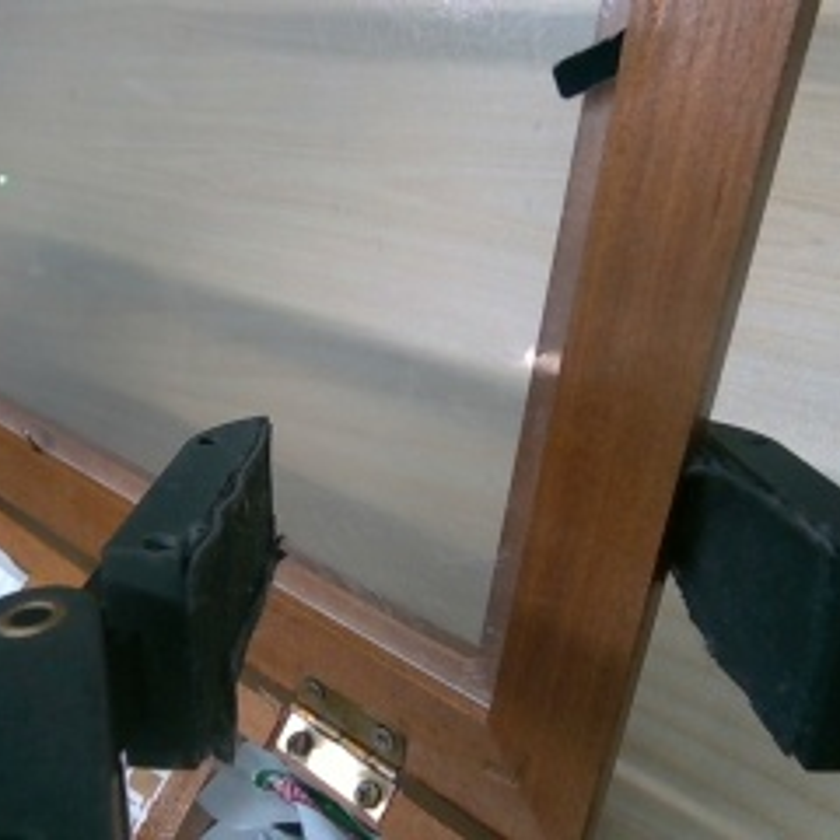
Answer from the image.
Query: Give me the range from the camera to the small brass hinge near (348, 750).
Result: About 0.130 m
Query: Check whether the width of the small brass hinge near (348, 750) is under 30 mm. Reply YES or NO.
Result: YES
